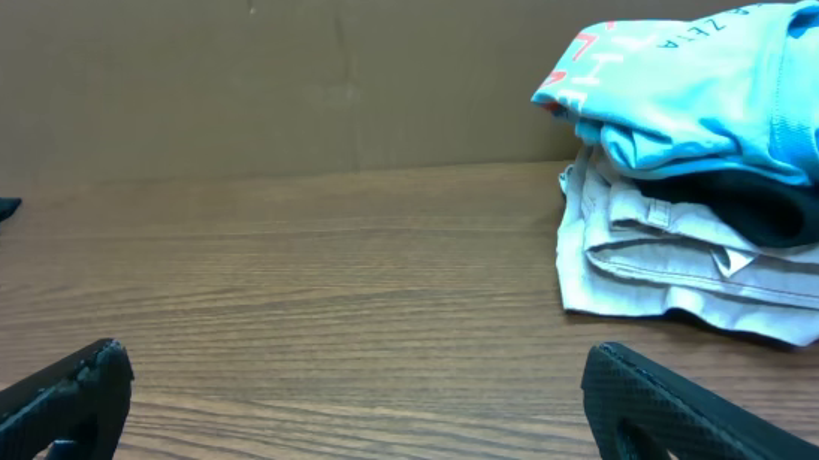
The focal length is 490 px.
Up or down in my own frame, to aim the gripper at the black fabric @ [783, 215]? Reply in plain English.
In gripper coordinates, the vertical direction toward the black fabric @ [783, 215] is down.
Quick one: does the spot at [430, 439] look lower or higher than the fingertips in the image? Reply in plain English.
In the image, the spot at [430, 439] appears lower than the fingertips.
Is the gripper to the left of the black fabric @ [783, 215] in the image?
Yes
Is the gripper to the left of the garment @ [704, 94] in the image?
Yes
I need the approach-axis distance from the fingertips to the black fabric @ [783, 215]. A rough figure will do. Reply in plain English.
The approach-axis offset between the TCP and the black fabric @ [783, 215] is 0.17 m.
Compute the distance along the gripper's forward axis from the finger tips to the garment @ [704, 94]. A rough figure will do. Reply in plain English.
For the fingertips to be even with the garment @ [704, 94], the arm must advance 0.23 m.
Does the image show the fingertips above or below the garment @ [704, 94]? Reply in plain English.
The fingertips appear below the garment @ [704, 94] in the image.
